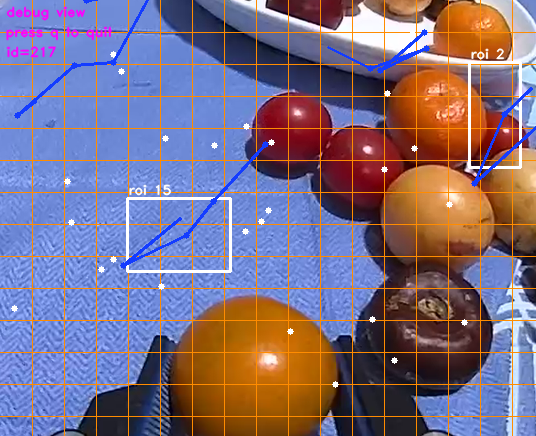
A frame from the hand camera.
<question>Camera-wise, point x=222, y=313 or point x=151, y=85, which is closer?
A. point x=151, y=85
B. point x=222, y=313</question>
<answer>B</answer>
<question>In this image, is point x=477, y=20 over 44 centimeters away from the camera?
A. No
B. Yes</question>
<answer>A</answer>
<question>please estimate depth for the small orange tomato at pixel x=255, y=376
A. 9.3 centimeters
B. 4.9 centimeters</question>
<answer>A</answer>
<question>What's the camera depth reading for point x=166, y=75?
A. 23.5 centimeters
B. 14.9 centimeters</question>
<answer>A</answer>
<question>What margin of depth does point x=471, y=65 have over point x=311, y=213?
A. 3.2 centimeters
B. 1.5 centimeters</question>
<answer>A</answer>
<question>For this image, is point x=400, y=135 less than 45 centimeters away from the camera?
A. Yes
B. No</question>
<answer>A</answer>
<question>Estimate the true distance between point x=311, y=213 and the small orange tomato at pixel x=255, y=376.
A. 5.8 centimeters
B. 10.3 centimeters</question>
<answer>B</answer>
